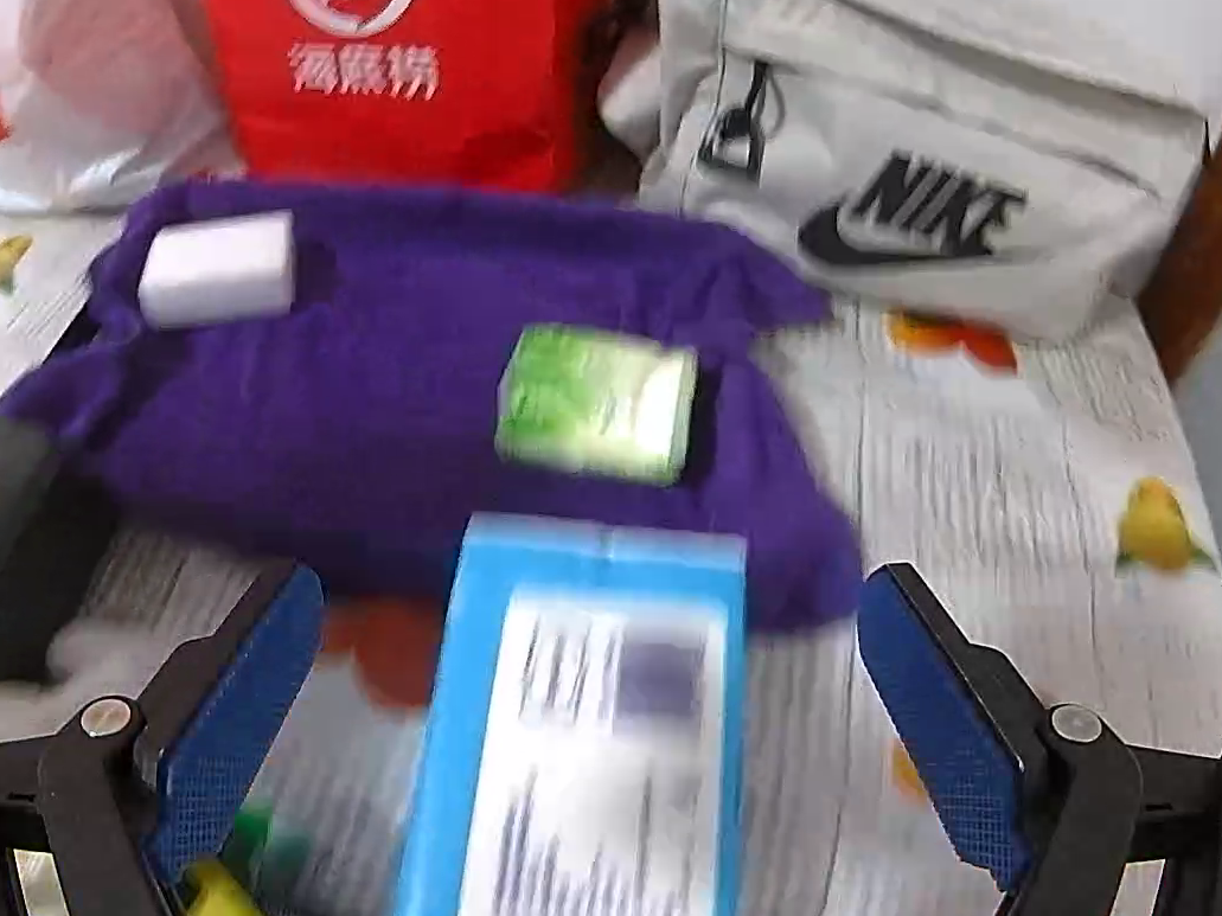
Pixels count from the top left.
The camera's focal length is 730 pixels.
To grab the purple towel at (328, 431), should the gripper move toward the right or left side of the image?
left
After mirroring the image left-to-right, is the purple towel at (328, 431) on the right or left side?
right
